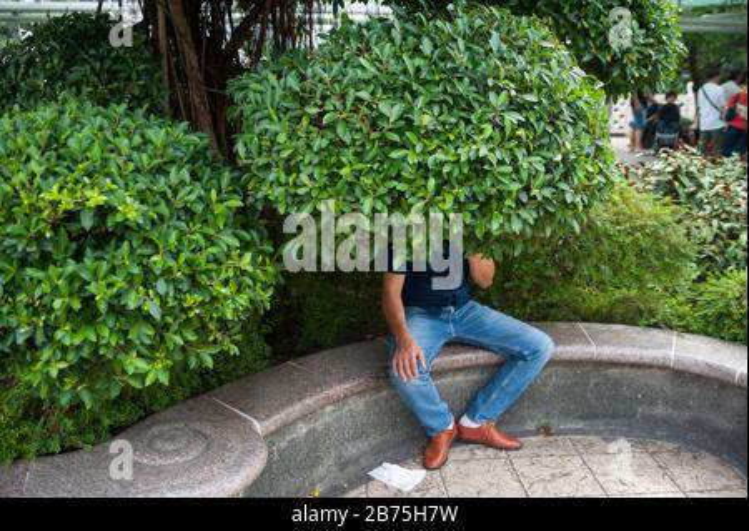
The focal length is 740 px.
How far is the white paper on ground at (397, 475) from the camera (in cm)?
328.5
